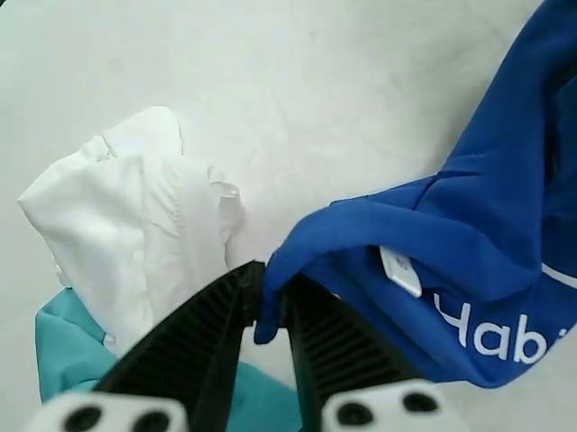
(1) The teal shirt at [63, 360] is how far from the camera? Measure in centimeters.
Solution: 25.9 centimeters
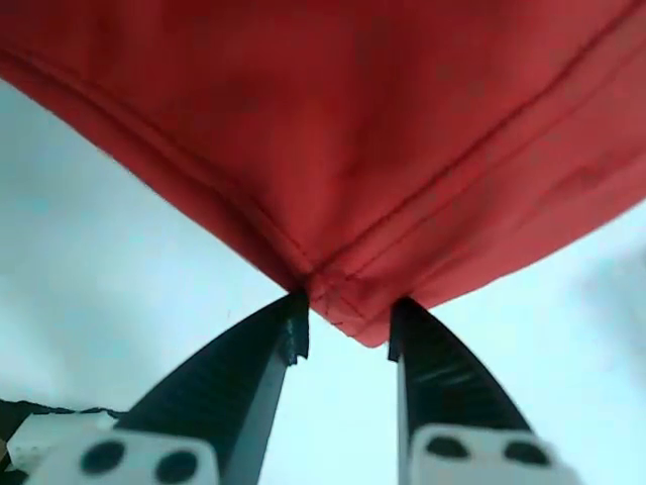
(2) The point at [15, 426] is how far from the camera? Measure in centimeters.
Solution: 23.0 centimeters
